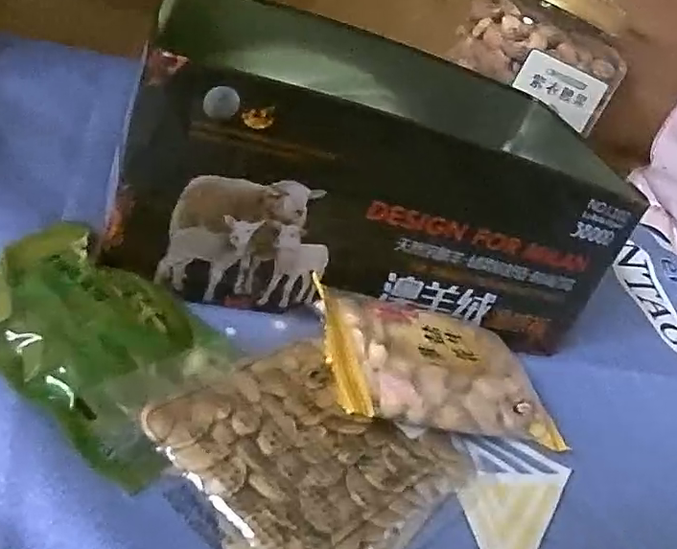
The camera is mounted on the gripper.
Please give distance of the nut packet @ (443, 373) from the spot at (567, 181). If it isn't there, say 'can't see it'.
8.7 cm.
Depth to the green packet @ (79, 334), please. If it isn't there, say 'can't see it'.
20.0 cm.
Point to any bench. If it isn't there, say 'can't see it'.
can't see it
Camera-to-spot at (383, 510) range?
19.1 cm.
For this image, is the camera closer to the seed packet @ (299, 459) or not, when compared with the spot at (385, 9)? If it isn't there, say 'can't see it'.
Yes.
